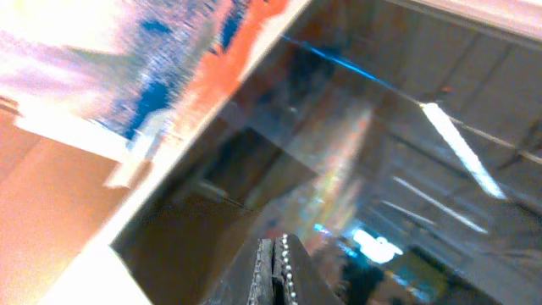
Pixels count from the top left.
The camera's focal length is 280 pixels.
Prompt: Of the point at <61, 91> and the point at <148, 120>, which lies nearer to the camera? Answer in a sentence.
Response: I'd say the point at <61, 91>.

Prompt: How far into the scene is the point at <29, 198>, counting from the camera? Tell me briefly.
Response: Around 48.7 centimeters.

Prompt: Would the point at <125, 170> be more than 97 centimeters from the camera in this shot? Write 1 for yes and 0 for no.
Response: 0

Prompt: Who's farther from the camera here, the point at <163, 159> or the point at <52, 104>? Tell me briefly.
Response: the point at <163, 159>

